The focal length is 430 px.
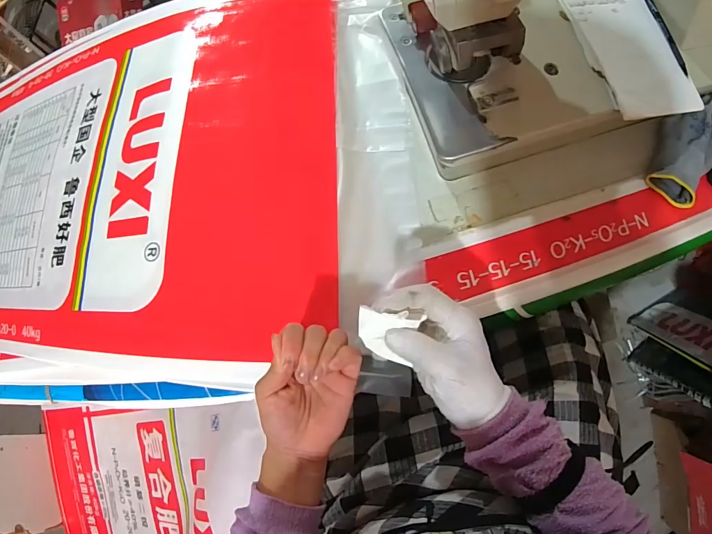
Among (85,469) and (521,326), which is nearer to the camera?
(521,326)

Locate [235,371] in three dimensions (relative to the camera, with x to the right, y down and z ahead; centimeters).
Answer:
(-12.7, 11.2, 43.6)

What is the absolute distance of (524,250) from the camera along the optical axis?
0.431 meters

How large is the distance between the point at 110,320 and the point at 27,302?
17.6 cm

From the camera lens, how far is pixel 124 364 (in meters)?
0.451

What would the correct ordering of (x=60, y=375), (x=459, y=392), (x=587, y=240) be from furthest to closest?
1. (x=60, y=375)
2. (x=587, y=240)
3. (x=459, y=392)

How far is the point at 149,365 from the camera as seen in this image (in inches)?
17.64

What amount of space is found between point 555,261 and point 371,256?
0.199 metres

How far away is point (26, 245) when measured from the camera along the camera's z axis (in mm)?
507

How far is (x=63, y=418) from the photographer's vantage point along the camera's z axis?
946 millimetres

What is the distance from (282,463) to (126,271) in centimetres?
28.5

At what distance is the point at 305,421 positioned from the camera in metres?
0.351

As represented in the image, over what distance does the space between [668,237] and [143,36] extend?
0.784 m

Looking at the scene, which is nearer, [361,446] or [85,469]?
[361,446]

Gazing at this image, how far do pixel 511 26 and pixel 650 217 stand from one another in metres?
0.258

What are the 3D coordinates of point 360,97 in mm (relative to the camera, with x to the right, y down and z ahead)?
(8, -210, 507)

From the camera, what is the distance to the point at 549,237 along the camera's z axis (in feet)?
1.394

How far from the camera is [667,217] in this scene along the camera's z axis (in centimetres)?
39.5

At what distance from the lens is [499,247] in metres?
0.441

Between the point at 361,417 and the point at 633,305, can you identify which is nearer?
the point at 361,417

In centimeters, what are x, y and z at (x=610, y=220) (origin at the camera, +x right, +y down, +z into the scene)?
(28.1, -4.6, 41.1)

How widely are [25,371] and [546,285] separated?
686 millimetres

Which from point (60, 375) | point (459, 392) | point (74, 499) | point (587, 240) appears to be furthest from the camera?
point (74, 499)
